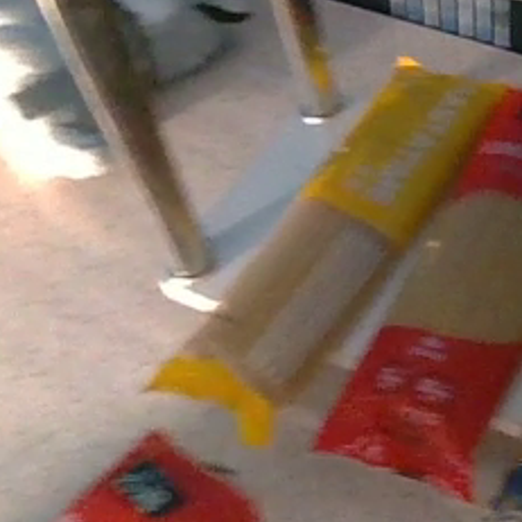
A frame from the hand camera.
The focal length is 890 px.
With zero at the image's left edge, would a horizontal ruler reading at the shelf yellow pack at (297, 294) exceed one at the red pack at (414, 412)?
No.
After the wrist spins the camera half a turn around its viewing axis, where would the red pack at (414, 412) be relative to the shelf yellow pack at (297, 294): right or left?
Left.
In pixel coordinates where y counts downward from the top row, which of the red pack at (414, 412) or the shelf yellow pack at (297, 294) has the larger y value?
The red pack.
